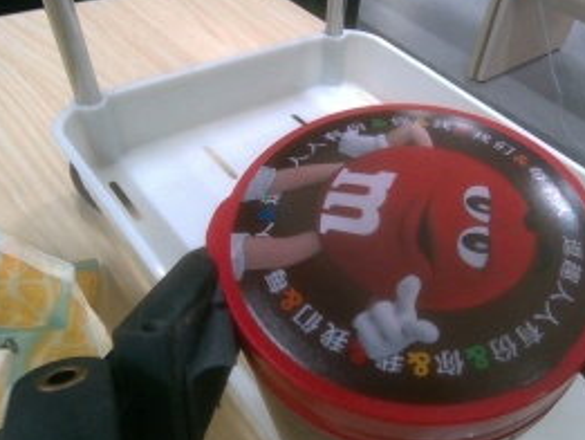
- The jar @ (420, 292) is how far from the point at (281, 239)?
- 2.5 cm
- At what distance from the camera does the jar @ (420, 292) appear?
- 7.4 cm
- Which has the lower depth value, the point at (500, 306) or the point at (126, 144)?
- The point at (500, 306)
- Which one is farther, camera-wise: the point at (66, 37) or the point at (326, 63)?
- The point at (326, 63)
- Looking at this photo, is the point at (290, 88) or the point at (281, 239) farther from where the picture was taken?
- The point at (290, 88)
